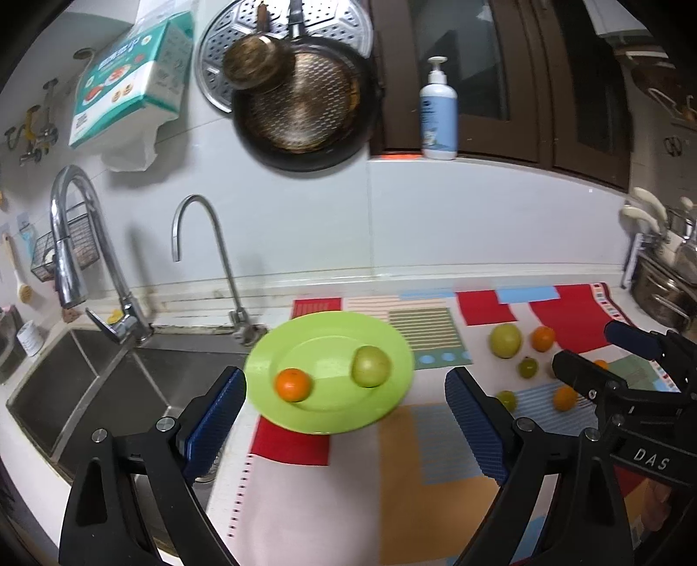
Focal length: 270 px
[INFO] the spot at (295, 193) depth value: 40.9 cm
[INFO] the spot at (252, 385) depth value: 30.6 cm
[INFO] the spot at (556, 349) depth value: 32.4 cm
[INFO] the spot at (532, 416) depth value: 24.0 cm
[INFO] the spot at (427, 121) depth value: 35.3 cm
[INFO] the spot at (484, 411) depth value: 7.6 cm
